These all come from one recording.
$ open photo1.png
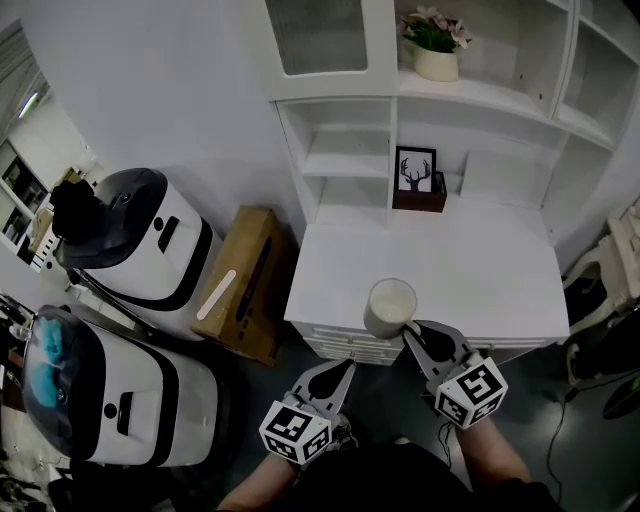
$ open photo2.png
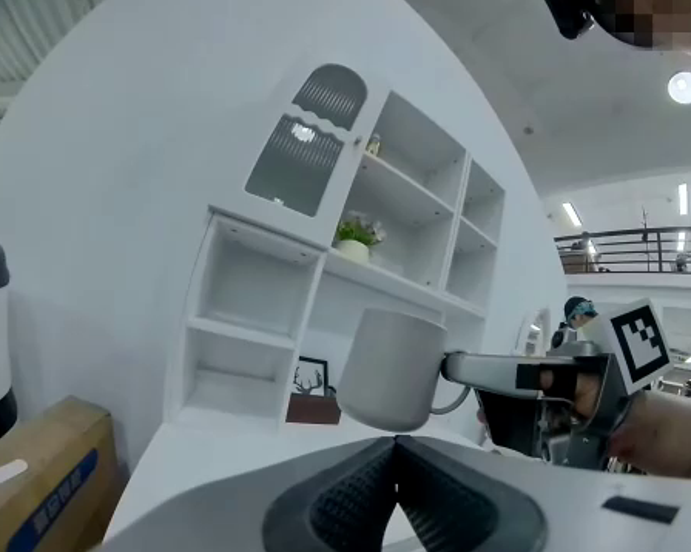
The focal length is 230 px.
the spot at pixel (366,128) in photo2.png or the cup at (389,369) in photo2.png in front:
The cup at (389,369) in photo2.png
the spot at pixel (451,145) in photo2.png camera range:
33.8 inches
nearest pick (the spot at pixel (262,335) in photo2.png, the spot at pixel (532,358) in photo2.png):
The spot at pixel (532,358) in photo2.png
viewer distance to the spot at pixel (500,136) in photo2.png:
54.1 inches
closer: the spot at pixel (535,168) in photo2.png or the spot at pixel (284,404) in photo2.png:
The spot at pixel (284,404) in photo2.png
